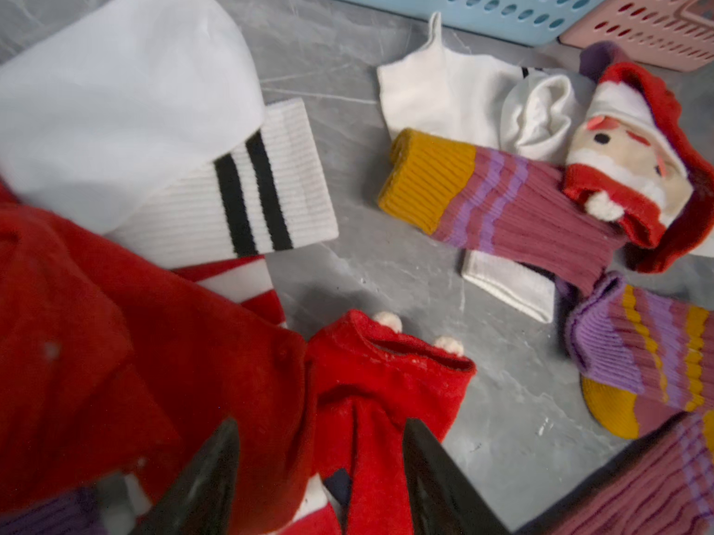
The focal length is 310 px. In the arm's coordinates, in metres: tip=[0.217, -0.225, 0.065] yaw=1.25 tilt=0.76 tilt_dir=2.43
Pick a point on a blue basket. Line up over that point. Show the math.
Blue basket: pixel (522, 10)
Where the gripper would land: (304, 414)
Offset right in the picture: about 0.150 m
Offset up in the picture: about 0.229 m
Picture right, in the arm's axes = (cos(yaw), sin(yaw)) = (cos(1.25), sin(1.25)) = (0.315, 0.949)
Picture up, in the arm's axes = (-sin(yaw), cos(yaw)) = (-0.949, 0.315)
Move = offset right * picture right + offset up * picture up = 0.150 * (0.315, 0.949) + 0.229 * (-0.949, 0.315) = (-0.170, 0.214) m
New position = tip + move = (0.217, -0.225) + (-0.170, 0.214) = (0.047, -0.011) m
Distance to move = sqrt((-0.170)^2 + 0.214^2) = 0.273 m
Already lined up (within 0.02 m)? 0.273 >= 0.02, so no
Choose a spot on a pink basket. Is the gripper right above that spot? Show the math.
Pink basket: pixel (676, 24)
Where the gripper would land: (304, 414)
Offset right in the picture: about 0.314 m
Offset up in the picture: about 0.262 m
Picture right, in the arm's axes = (cos(yaw), sin(yaw)) = (cos(1.25), sin(1.25)) = (0.315, 0.949)
Picture up, in the arm's axes = (-sin(yaw), cos(yaw)) = (-0.949, 0.315)
Move = offset right * picture right + offset up * picture up = 0.314 * (0.315, 0.949) + 0.262 * (-0.949, 0.315) = (-0.150, 0.381) m
New position = tip + move = (0.217, -0.225) + (-0.150, 0.381) = (0.067, 0.156) m
Distance to move = sqrt((-0.150)^2 + 0.381^2) = 0.409 m
Lined up (within 0.02 m)? 0.409 >= 0.02, so no
